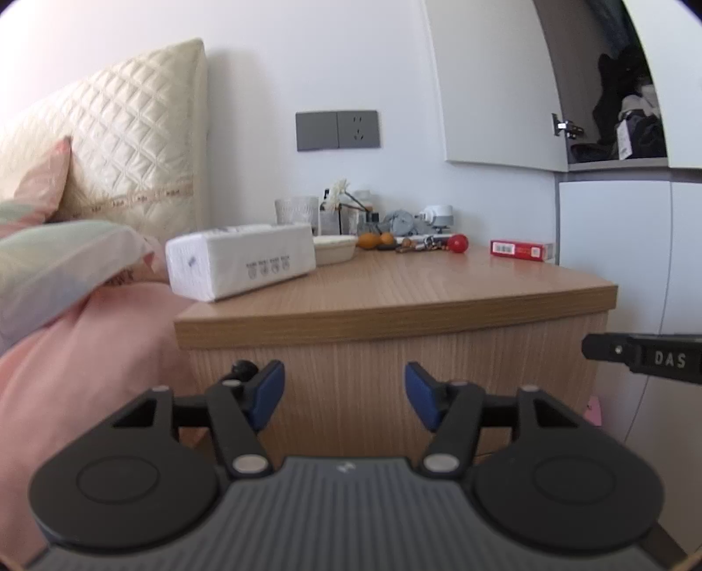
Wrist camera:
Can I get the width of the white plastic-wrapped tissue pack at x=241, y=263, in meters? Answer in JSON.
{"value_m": 0.058}
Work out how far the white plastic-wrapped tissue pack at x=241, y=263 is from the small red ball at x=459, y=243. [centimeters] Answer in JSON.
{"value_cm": 31.8}
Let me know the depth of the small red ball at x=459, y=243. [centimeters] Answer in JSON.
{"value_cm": 45.5}
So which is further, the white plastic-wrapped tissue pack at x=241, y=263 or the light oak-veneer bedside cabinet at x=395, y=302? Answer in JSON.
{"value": "white plastic-wrapped tissue pack"}
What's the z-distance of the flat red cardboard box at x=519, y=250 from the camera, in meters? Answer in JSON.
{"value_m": 0.388}
